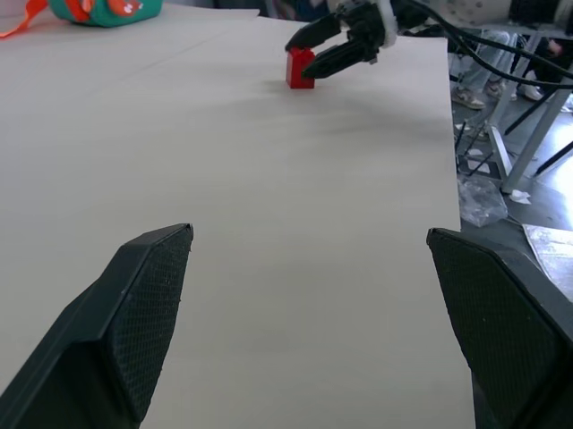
Of the point at (280,86) and the point at (360,412), the one in front from the camera's view is the point at (360,412).
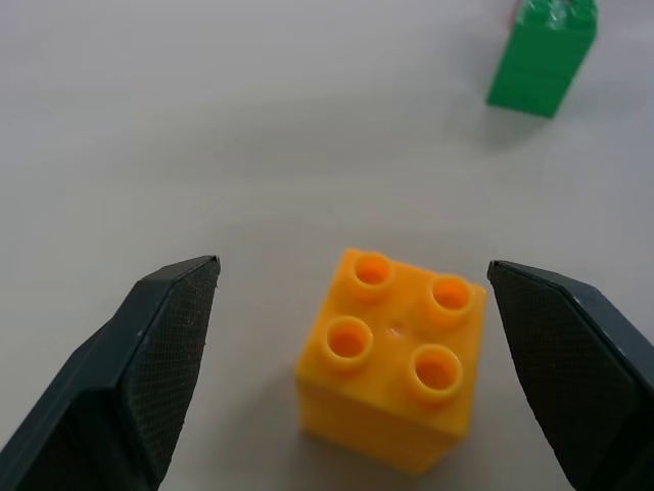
Of the point at (160,444) and the point at (425,313), the one in front from the camera's view is the point at (160,444).
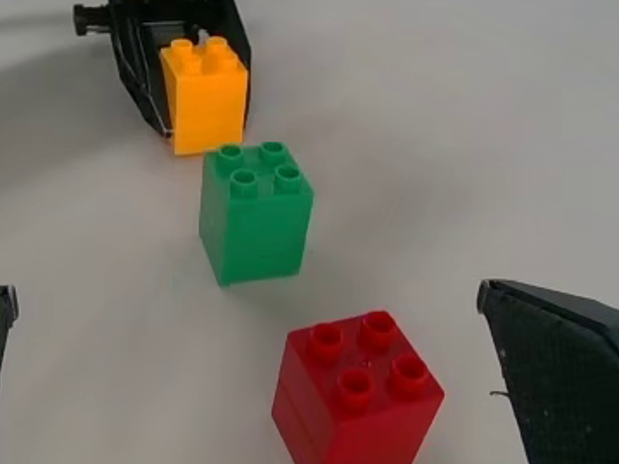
Of the point at (517,329) and the point at (267,151), the one in front from the camera's view is the point at (517,329).
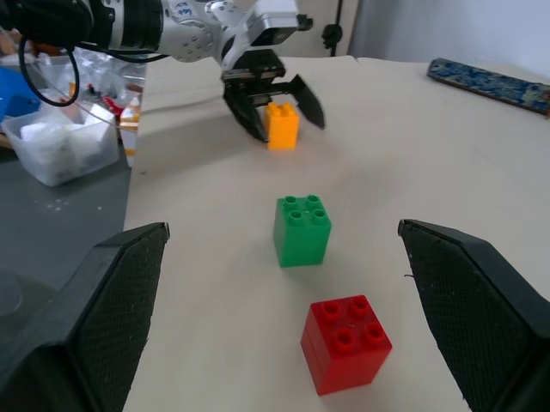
Of the point at (379,383) and the point at (455,97), the one in front from the camera's view is the point at (379,383).
